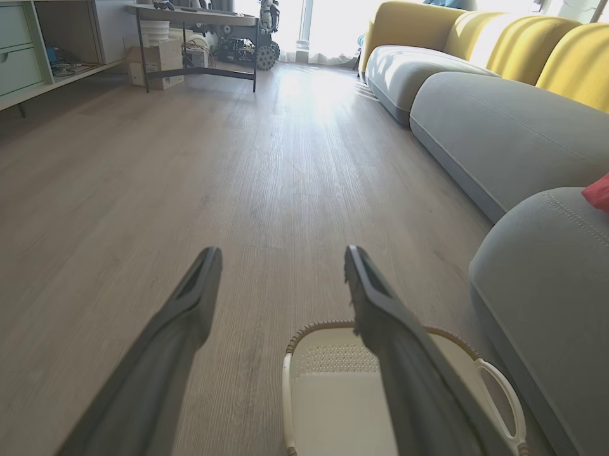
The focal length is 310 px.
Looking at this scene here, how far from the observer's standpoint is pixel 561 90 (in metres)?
1.446

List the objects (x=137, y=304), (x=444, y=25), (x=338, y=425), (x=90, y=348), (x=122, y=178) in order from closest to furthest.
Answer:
(x=338, y=425), (x=90, y=348), (x=137, y=304), (x=122, y=178), (x=444, y=25)

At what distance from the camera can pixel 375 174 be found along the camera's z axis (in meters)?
1.320

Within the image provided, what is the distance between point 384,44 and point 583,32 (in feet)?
5.095

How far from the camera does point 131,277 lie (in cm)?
71.8

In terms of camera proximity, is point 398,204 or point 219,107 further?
point 219,107

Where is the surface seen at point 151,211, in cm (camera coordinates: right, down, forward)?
(-47.3, -5.0, 93.3)

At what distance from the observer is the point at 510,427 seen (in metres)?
0.410

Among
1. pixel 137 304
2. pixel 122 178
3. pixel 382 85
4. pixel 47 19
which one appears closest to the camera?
pixel 137 304

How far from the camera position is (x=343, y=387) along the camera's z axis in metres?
0.501

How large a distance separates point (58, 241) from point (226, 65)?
275.7cm

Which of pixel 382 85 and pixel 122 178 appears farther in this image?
pixel 382 85

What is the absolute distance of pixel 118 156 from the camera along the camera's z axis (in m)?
1.197

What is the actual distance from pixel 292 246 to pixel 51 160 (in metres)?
1.020

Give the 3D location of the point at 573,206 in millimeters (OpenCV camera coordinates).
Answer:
(441, -36, 510)

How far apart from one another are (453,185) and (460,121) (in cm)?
25.7

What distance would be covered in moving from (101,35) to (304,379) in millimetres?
2077

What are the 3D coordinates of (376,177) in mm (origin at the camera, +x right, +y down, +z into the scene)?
(297, -212, 1301)

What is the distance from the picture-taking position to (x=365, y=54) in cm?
278.2

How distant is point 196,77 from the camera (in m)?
2.460

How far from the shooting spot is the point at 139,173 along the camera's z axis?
3.640 feet

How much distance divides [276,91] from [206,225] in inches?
70.25

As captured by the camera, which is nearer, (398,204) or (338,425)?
(338,425)
